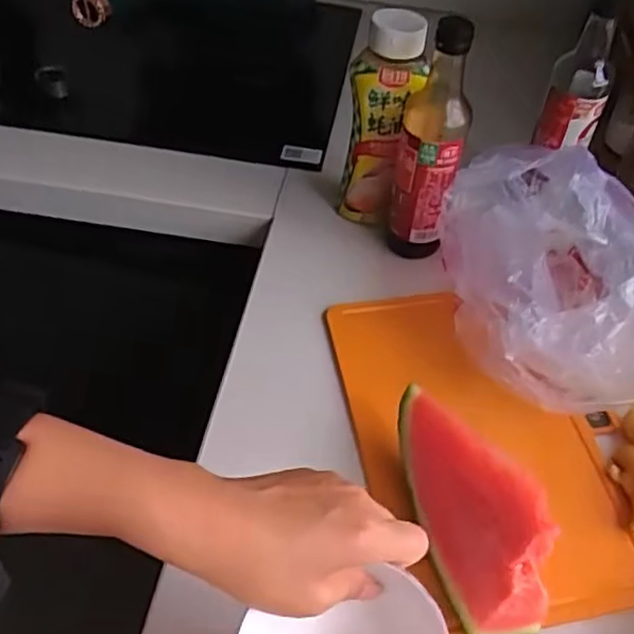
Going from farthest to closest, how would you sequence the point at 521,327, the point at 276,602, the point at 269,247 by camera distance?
the point at 269,247
the point at 521,327
the point at 276,602

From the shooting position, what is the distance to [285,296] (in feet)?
2.24

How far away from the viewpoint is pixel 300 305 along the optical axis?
679mm

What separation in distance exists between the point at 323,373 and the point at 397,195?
198 mm

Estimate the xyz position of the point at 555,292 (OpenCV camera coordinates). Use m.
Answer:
(0.222, -0.023, 0.613)

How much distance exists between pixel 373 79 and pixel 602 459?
402 mm

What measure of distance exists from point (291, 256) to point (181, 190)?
0.16m

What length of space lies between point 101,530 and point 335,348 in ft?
1.15

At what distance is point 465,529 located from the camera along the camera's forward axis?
0.46m

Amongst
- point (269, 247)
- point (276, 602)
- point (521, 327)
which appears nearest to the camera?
point (276, 602)

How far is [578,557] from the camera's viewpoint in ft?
1.66

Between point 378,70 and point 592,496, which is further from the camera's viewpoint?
point 378,70

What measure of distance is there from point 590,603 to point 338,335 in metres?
0.32

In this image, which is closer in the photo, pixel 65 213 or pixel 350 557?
pixel 350 557

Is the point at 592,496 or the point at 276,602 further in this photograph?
the point at 592,496

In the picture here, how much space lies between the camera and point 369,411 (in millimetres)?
630

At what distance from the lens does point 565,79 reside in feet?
2.39

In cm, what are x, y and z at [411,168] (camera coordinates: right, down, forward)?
(9.0, -14.1, 63.2)

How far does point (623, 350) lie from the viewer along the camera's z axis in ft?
1.82

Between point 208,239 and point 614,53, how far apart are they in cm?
57.2

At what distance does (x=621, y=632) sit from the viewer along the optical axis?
479 millimetres

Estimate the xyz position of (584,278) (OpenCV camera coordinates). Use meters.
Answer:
(0.257, -0.037, 0.631)

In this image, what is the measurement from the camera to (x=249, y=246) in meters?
0.80
